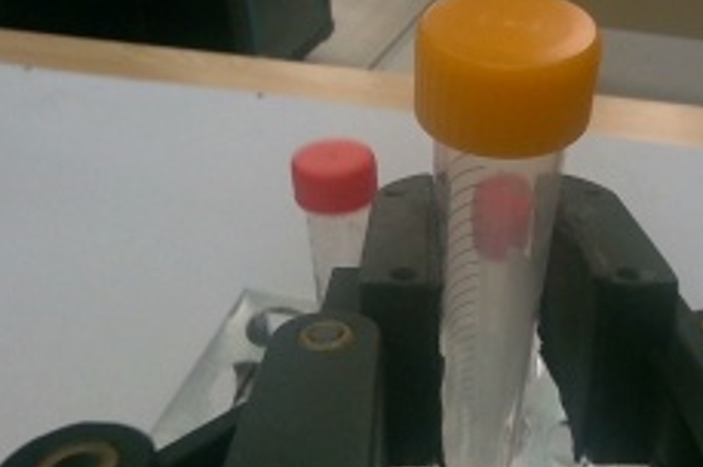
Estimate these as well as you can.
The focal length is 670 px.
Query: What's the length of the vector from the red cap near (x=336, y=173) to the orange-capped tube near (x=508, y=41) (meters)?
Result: The distance is about 0.099 meters.
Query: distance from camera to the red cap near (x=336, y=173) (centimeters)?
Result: Looks like 15.8 centimeters.
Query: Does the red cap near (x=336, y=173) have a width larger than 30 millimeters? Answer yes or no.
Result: No.
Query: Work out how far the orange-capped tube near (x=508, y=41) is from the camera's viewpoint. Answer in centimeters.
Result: Around 6.4 centimeters.
